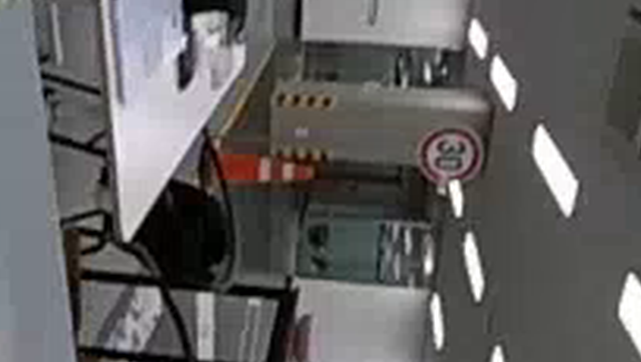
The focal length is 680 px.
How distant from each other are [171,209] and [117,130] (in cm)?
68.9

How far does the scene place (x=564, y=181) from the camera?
18.062 ft

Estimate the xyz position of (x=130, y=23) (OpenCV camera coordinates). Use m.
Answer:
(-0.326, -0.269, 1.129)

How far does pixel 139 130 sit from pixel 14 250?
797mm

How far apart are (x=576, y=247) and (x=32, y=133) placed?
523.2cm

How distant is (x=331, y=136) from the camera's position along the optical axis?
8.89 meters

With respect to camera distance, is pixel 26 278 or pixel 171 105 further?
pixel 171 105

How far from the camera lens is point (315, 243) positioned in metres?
12.49

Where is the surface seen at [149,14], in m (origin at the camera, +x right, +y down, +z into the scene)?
(-0.318, -0.309, 1.225)

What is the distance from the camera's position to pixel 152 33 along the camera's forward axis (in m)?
1.25

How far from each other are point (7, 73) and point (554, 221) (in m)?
5.75

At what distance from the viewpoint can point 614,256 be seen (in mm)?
4501

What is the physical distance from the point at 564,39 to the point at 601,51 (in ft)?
3.08

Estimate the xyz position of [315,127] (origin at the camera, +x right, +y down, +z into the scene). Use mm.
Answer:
(-83, -700, 8845)

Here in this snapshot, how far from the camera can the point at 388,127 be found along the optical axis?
28.868 ft

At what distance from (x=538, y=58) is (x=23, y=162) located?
6.62m

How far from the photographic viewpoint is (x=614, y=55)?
15.341ft

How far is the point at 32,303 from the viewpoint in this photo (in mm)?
488

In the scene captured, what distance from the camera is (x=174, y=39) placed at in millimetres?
1391
